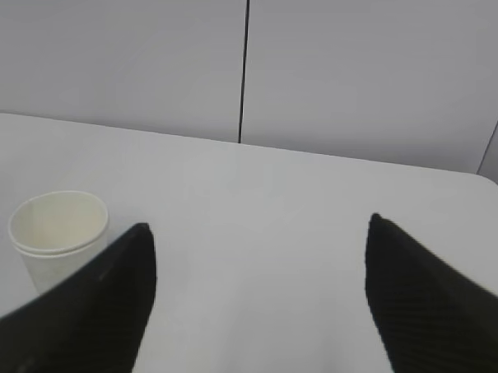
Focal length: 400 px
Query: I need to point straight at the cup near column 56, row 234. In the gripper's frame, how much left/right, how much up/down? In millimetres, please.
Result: It's 175 millimetres to the left and 132 millimetres down in the gripper's frame.
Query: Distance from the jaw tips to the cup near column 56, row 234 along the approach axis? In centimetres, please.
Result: 20.0 centimetres more.
